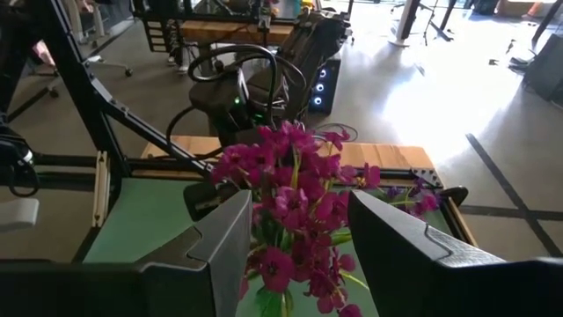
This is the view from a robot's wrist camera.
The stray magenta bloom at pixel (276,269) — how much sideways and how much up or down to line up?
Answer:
1.3 cm to the left, 9.6 cm down
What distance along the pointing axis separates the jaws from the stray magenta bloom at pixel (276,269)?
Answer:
around 7.1 cm
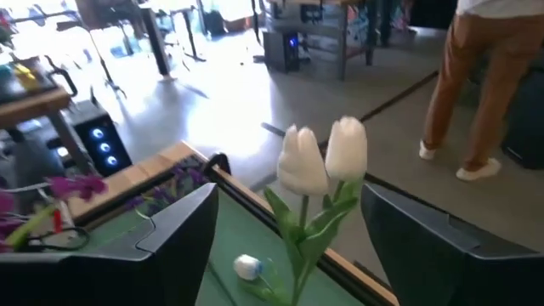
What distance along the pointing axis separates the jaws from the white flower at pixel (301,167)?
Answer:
around 5.6 cm
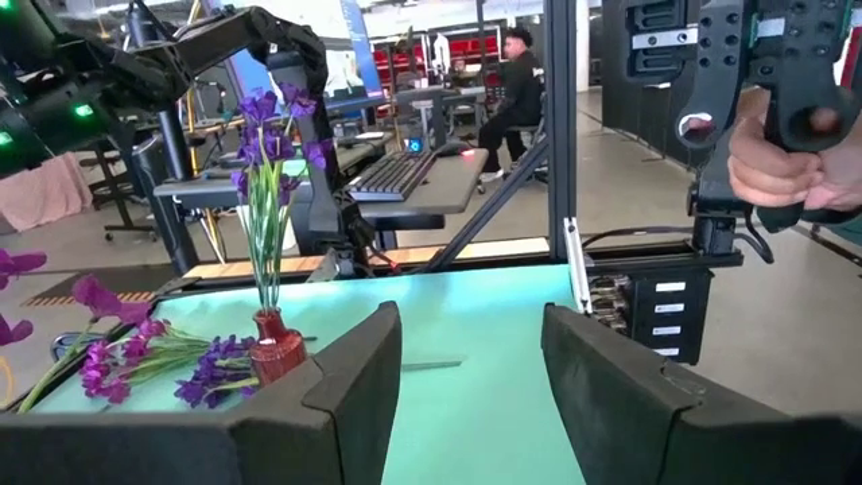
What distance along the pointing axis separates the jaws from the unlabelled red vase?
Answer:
around 30.1 cm
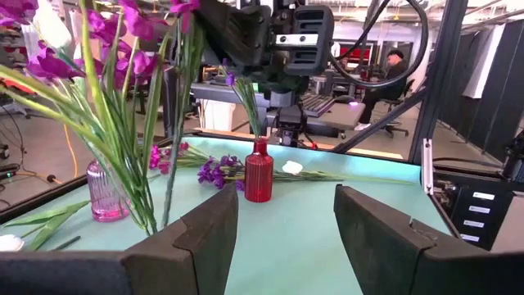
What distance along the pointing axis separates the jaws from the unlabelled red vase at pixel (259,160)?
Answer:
around 38.9 cm
